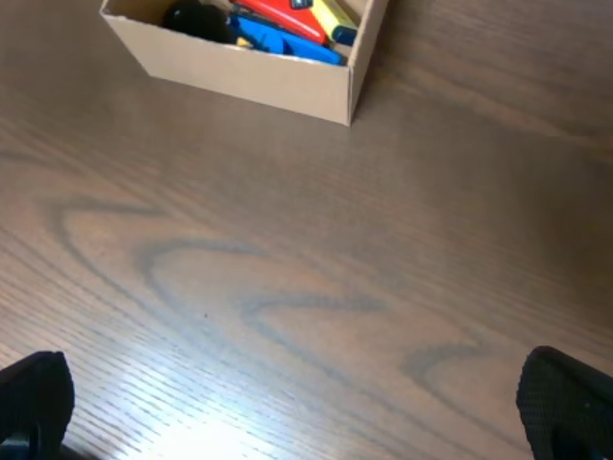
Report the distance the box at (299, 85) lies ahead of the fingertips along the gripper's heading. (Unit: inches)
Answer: I'd say 11.6in.
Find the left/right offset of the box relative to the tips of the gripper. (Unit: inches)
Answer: Maybe 0.2in right.
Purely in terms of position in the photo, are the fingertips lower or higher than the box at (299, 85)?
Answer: The fingertips are lower in the photo.
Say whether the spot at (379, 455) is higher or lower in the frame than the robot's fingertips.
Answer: The spot at (379, 455) is lower in the frame.
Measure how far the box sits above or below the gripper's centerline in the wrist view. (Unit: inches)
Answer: 0.3in up.
